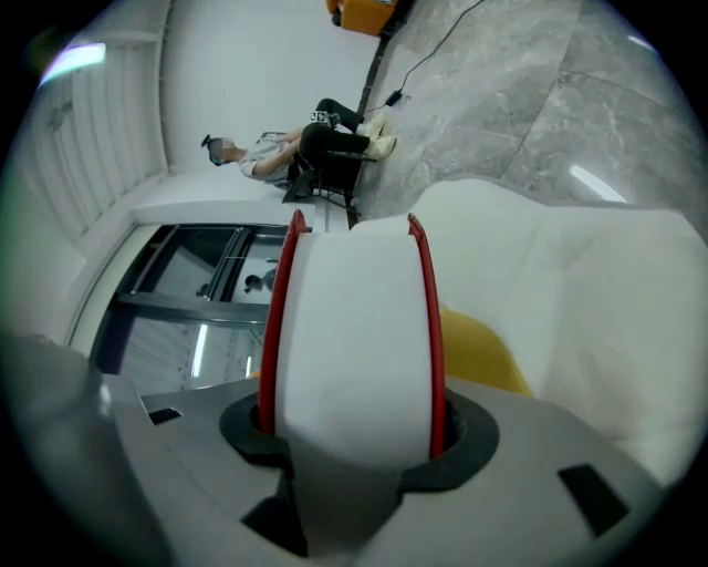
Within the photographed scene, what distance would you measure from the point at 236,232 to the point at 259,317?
3.210ft

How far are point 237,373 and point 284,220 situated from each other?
18.742ft

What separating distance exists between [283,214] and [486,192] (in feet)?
5.303

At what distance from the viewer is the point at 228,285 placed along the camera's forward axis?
1.081m

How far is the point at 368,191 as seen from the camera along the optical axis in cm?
118.3

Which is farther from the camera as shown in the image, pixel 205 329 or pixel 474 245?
pixel 205 329

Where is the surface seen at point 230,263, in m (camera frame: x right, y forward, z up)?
(-1.020, 1.153, 0.197)

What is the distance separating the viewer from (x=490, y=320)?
0.489 feet

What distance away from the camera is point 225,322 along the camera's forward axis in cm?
97.8

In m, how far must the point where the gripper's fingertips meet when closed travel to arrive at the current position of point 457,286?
0.163

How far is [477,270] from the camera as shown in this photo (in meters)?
0.165

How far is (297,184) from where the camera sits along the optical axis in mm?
1037

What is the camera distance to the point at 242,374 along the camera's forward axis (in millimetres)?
4906

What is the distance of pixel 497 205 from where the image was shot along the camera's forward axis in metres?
0.144

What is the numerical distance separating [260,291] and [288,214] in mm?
1113

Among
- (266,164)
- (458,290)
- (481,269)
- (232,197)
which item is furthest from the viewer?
(232,197)

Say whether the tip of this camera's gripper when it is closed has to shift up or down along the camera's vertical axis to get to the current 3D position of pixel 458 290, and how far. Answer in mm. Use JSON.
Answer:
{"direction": "up", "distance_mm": 49}

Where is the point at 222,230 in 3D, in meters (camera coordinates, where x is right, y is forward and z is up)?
(-1.329, 1.346, 0.559)

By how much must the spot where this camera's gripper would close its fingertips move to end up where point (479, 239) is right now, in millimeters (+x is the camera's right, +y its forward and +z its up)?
(147, 56, 108)

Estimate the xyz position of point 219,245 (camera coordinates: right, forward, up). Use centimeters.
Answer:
(-139.0, 138.3, 42.6)

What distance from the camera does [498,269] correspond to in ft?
0.472

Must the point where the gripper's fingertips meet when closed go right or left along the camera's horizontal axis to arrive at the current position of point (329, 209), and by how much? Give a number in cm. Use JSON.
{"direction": "left", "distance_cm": 24.2}

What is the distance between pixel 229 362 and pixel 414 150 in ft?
20.230

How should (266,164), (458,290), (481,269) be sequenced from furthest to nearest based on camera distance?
(266,164) > (458,290) > (481,269)

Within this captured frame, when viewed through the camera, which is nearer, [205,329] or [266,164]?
[266,164]

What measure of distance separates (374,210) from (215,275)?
1260 millimetres

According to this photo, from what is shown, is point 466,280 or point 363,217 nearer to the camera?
point 466,280
